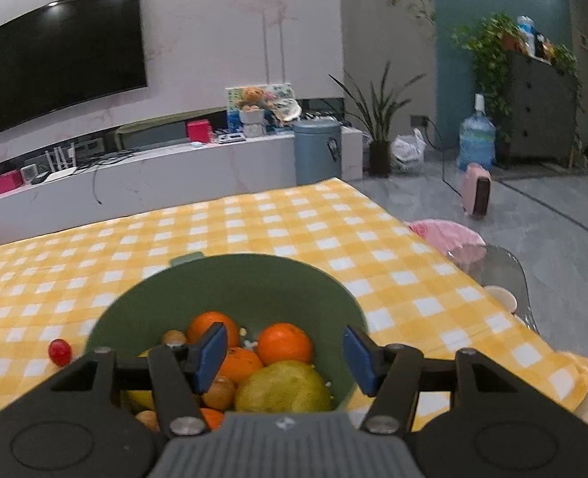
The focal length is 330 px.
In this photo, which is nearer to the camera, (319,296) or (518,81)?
(319,296)

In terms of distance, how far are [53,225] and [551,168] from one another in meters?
3.951

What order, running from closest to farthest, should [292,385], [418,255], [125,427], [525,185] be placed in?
[125,427]
[292,385]
[418,255]
[525,185]

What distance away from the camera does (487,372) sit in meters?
0.072

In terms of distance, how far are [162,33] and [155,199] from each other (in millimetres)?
994

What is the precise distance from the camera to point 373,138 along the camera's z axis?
2047mm

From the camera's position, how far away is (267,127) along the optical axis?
193.4cm

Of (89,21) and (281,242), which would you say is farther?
(89,21)

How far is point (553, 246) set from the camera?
1.197m

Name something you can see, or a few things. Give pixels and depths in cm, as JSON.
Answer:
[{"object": "small red fruit", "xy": [59, 350], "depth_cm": 26.4}, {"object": "white TV bench", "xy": [158, 179], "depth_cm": 169.8}, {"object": "pink stool", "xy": [446, 236], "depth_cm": 88.7}, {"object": "green bowl", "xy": [220, 290], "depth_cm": 29.7}]

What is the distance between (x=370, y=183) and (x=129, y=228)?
64.51 inches

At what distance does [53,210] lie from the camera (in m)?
1.569

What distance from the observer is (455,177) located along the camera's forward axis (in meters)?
2.058

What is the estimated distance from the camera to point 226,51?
5.646 feet

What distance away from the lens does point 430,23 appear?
6.203 ft

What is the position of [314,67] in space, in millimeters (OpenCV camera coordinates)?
(133, -1077, 1898)

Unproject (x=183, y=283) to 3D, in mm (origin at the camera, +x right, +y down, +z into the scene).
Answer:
(-99, 40, 285)

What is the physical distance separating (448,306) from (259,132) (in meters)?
1.731
